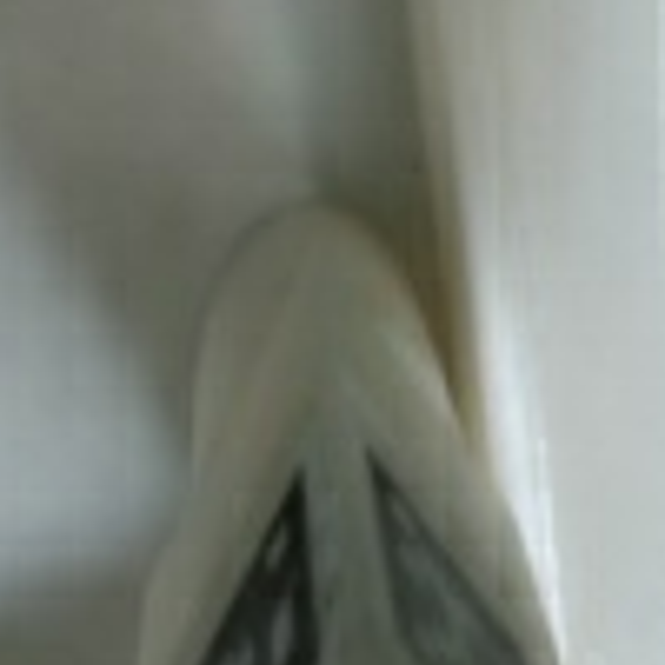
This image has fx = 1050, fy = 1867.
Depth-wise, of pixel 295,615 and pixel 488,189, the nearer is pixel 295,615.
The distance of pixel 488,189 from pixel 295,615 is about 0.044 meters.
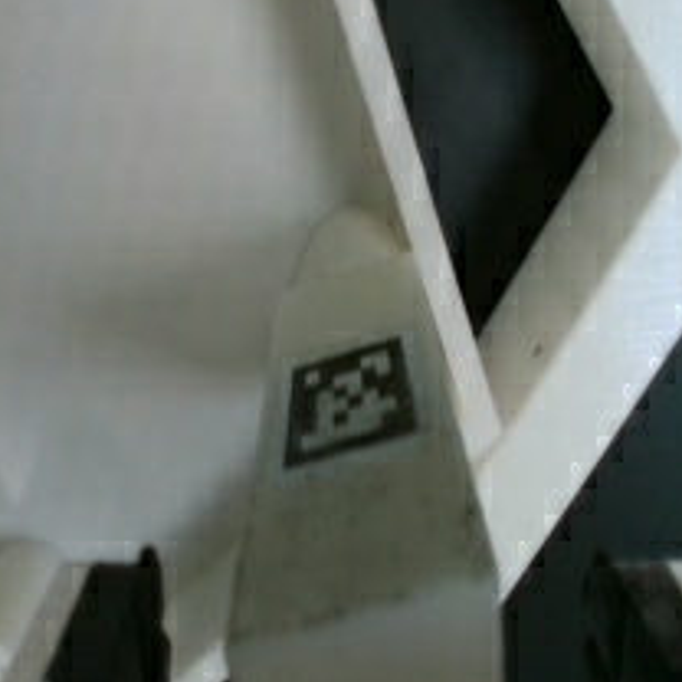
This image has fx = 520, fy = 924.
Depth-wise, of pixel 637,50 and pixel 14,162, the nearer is pixel 637,50.
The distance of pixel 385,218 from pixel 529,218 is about 0.039 meters.
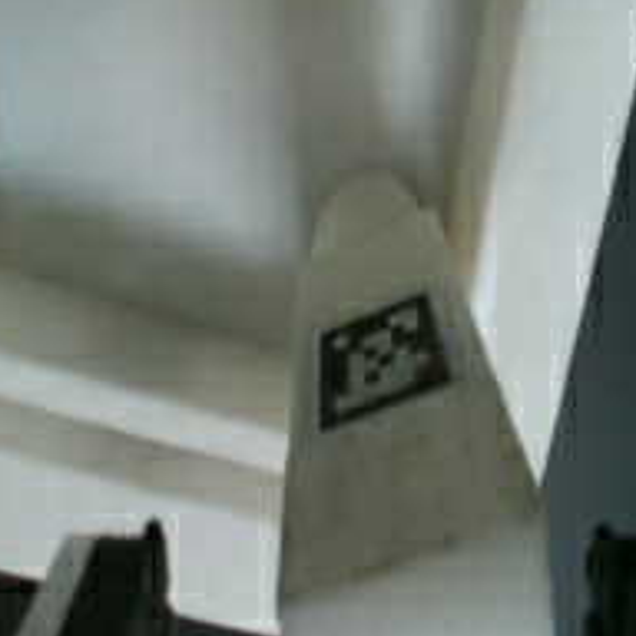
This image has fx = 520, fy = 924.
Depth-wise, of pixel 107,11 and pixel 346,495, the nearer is pixel 346,495.
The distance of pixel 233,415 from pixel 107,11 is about 0.064 meters.
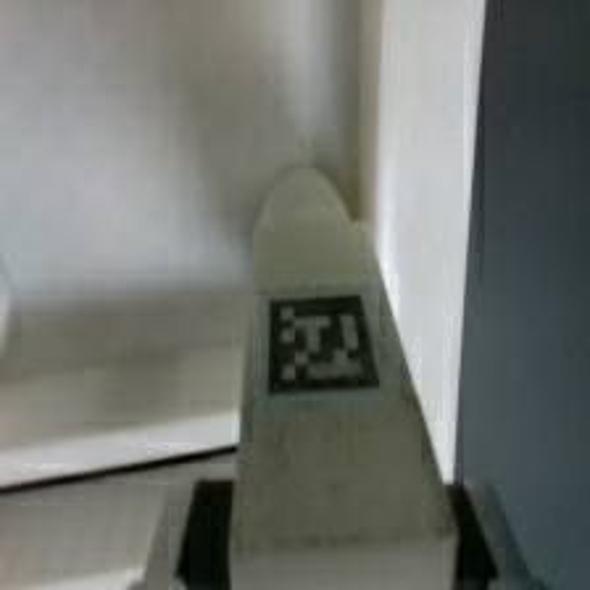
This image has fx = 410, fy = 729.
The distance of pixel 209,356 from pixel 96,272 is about 0.041 meters.
